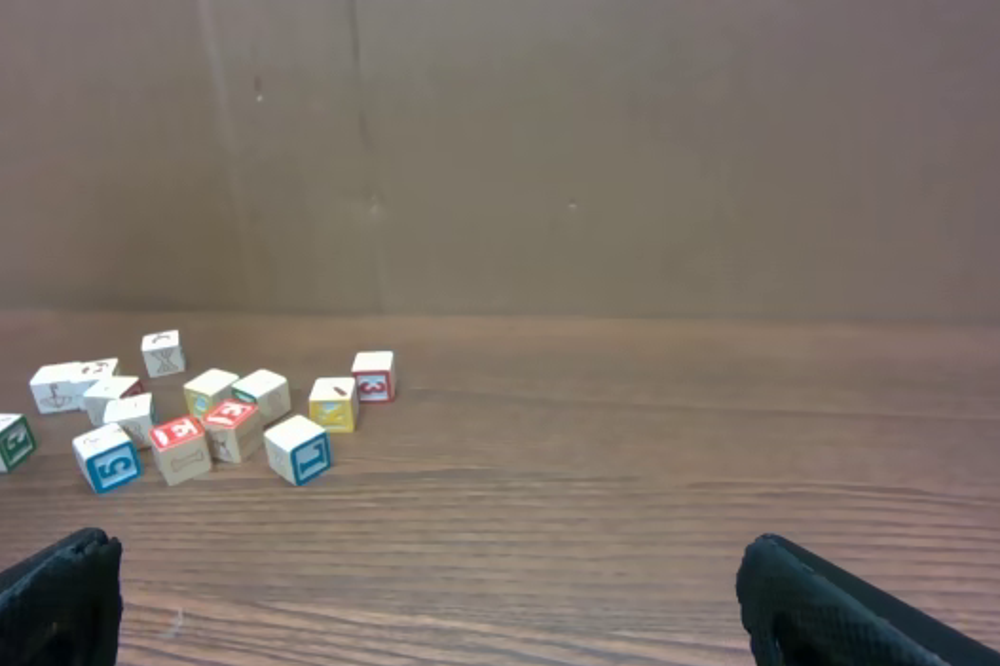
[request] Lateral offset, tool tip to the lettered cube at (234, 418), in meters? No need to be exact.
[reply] 0.15 meters to the left, more or less.
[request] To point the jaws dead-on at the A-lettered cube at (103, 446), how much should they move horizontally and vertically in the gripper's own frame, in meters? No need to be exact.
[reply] Move 0.23 meters to the left and 0.16 meters down.
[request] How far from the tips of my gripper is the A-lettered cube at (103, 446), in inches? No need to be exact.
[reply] About 15 inches straight-line.
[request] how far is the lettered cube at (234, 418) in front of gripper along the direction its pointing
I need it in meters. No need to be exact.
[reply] I'd say 0.29 meters.
